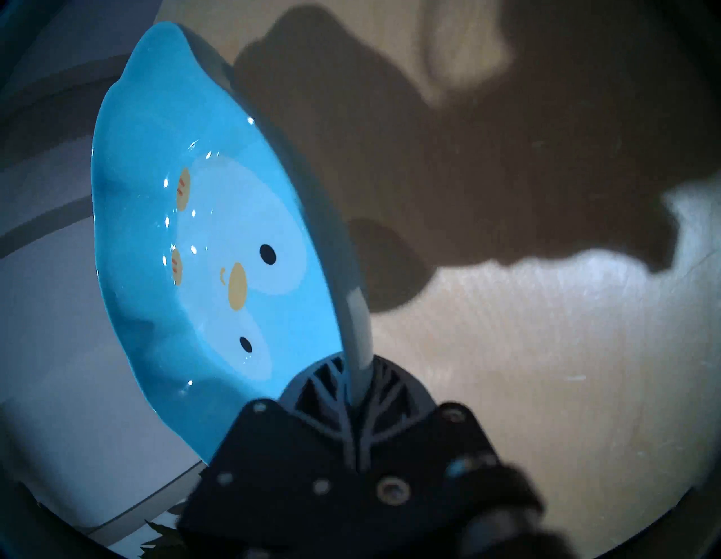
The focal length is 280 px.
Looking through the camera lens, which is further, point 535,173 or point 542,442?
point 542,442

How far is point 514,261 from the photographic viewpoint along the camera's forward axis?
12.9 cm

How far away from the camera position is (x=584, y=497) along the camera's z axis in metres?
0.145

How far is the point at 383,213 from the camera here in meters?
0.169

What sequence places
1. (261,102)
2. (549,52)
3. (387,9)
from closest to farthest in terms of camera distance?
(549,52) < (387,9) < (261,102)

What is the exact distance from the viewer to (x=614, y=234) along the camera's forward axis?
0.311 feet

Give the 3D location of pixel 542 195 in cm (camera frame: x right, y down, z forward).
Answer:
(8.0, -3.6, 10.9)

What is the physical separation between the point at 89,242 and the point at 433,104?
1378mm

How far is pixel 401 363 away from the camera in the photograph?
217 mm

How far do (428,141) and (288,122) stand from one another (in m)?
0.111

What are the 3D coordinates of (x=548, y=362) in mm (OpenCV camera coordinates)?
(104, 45, 136)

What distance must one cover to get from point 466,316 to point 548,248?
6.1 centimetres

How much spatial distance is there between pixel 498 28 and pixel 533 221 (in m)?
0.084

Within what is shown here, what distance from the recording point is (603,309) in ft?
0.355

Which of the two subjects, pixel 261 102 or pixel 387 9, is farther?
pixel 261 102

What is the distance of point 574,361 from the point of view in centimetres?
12.6

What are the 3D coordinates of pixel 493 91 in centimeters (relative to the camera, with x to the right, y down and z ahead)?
(5.8, -7.9, 10.4)

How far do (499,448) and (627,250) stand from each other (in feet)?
0.539

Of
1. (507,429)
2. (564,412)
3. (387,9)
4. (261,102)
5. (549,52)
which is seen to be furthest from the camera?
(261,102)

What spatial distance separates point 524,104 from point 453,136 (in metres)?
0.034

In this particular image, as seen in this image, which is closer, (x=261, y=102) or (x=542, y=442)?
(x=542, y=442)

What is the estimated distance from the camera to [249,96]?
0.677 feet

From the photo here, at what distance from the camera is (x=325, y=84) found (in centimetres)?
15.6
